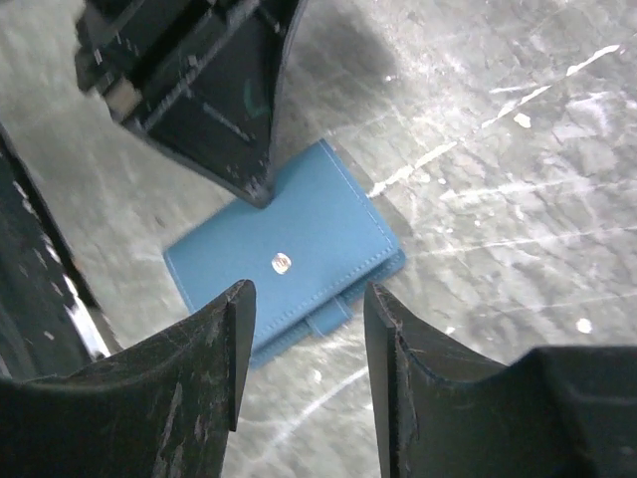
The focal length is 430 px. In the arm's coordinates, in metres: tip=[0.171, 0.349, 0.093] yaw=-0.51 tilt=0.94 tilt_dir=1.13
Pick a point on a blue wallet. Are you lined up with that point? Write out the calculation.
Blue wallet: at (310, 246)
Spot straight below the gripper: (325, 283)
Offset right in the image ≈ -0.008 m
Offset up in the image ≈ 0.018 m
Image right, in the arm's axes = (cos(yaw), sin(yaw)) = (cos(-0.51), sin(-0.51)) = (0.873, -0.488)
Image up, in the arm's axes = (-sin(yaw), cos(yaw)) = (0.488, 0.873)
Move = offset right * image right + offset up * image up = -0.008 * (0.873, -0.488) + 0.018 * (0.488, 0.873) = (0.002, 0.020) m
New position = tip + move = (0.171, 0.349) + (0.002, 0.020) = (0.173, 0.369) m
Distance to move = sqrt(0.002^2 + 0.020^2) = 0.02010 m
Lined up (within 0.02 m)? 0.02010 >= 0.02, so no
